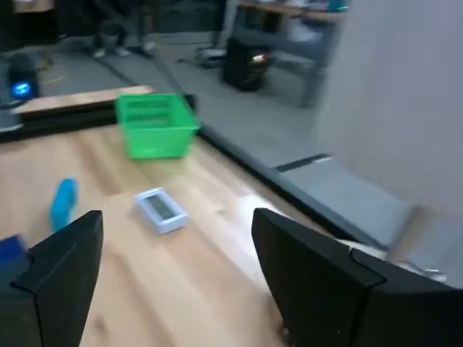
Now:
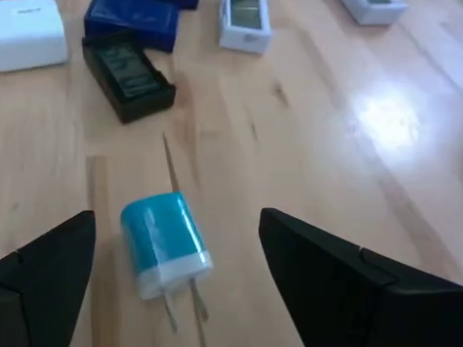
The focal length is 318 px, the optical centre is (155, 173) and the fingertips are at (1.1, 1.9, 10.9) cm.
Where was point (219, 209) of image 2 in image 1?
out of view
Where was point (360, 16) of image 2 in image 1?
[157, 230]
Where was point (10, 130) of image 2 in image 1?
out of view
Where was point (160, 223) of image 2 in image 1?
out of view
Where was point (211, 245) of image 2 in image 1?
out of view
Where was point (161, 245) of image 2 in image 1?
out of view
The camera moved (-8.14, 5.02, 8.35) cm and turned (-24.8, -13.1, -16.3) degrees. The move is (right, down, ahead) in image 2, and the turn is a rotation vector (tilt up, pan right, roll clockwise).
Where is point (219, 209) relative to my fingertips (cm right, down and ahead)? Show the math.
Match in image 1: out of view, so can't triangulate
Depth by eye ≈ 16.4 cm
Right of the camera = (x - centre x) × depth / focal length = (219 - 155) × 16.4 / 318 = 3.3 cm
Down from the camera = (y - centre y) × depth / focal length = (209 - 173) × 16.4 / 318 = 1.9 cm
From the fingertips = (right, down, depth) - fingertips = (3.3, 1.9, 16.4) - (1.1, 1.9, 10.9) = (2.2, 0.0, 5.5) cm
Between the fingers? no
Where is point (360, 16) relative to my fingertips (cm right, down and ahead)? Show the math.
Match in image 1: (157, 230)
Lens distortion: small
Corrected for the turn = (157, 230) rotated by (24.8, 13.1, 16.3) degrees = (235, 100)
Disparity in x = 235 - 360 = -125 px
Pixels from centre = 235 - 155 = 80 px
Depth = (focal length × move right - pixels from centre × move ahead) / disparity = (318 × (-8.14) - 80 × 8.35) / (-125) = (-2588.52 - 668) / (-125) = -3256.52 / (-125) = 26.1 cm
Right of the camera ≈ 17.2 cm
Down from the camera ≈ -13.1 cm
From the fingertips = (right, down, depth) - fingertips = (17.2, -13.1, 26.1) - (1.1, 1.9, 10.9) = (16.1, -15.0, 15.2) cm
Between the fingers? no
